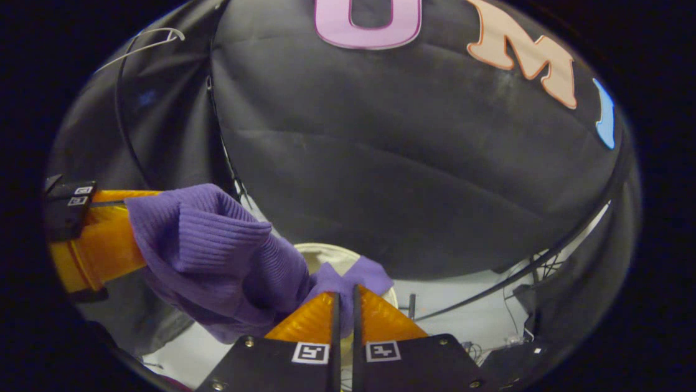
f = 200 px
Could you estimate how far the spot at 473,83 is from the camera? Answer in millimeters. 306 mm.
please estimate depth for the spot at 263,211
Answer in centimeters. 81.2 cm.
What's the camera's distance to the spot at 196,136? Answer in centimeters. 48.9 cm.
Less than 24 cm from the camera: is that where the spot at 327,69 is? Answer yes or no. No.
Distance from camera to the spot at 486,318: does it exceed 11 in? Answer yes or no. Yes.
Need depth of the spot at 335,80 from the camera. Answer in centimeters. 39.6 cm.
